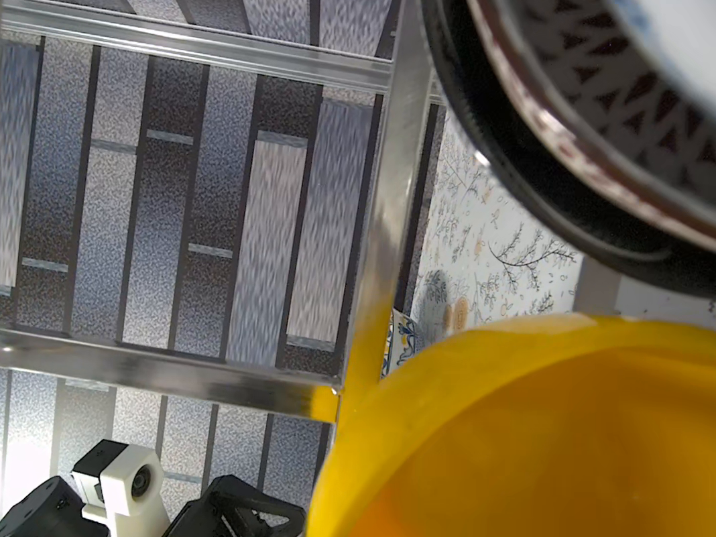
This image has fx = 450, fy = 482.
The surface at x=135, y=248 has a depth from the camera of 67.5 cm.
The surface at x=158, y=263 has a depth from the camera of 67.9 cm.
The surface at x=96, y=348 has a depth from the camera of 14.0 cm.
The surface at x=19, y=521 has a depth from the camera of 29.5 cm.
The surface at x=355, y=340 has a depth from the camera of 13.6 cm.
The surface at x=39, y=202 has a depth from the camera of 65.8 cm.
